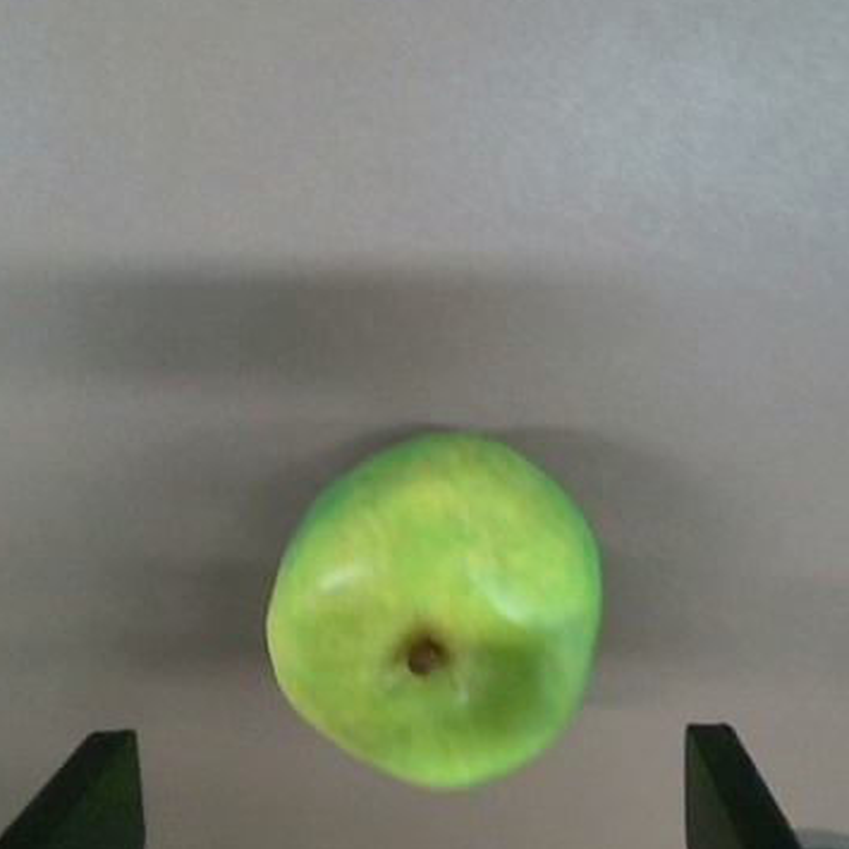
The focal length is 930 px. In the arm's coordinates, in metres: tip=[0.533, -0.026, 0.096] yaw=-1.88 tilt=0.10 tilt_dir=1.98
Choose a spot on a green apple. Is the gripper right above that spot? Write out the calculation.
Green apple: pixel (434, 618)
Spot straight below the gripper: (435, 656)
Gap right in the picture ≈ 0.000 m
Gap up in the picture ≈ 0.009 m
Picture right, in the arm's axes = (cos(yaw), sin(yaw)) = (cos(-1.88), sin(-1.88)) = (-0.304, -0.953)
Picture up, in the arm's axes = (-sin(yaw), cos(yaw)) = (0.953, -0.304)
Move = gap right * picture right + gap up * picture up = 0.000 * (-0.304, -0.953) + 0.009 * (0.953, -0.304) = (0.009, -0.003) m
Goal = tip + move = (0.533, -0.026) + (0.009, -0.003) = (0.542, -0.029) m
Length of the move = sqrt(0.009^2 + (-0.003)^2) = 0.009 m
Lined up (within 0.02 m)? 0.009 < 0.02, so yes
